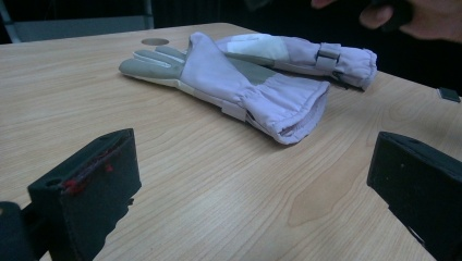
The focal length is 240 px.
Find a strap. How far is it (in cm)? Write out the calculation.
Position in the image: (329, 50)
Edge pixels: (317, 54), (338, 58)
Span in pixels = √((338 − 317)² + (58 − 54)²) = 21 px
True span ≈ 3.0 cm
Depth = focal length × true span / span in pixels = 240 × 3.0 / 21 = 34.3 cm
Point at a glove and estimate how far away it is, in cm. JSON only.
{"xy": [275, 100], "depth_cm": 22.4}
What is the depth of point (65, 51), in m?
0.36
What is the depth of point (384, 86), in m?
0.35
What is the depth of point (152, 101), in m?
0.26
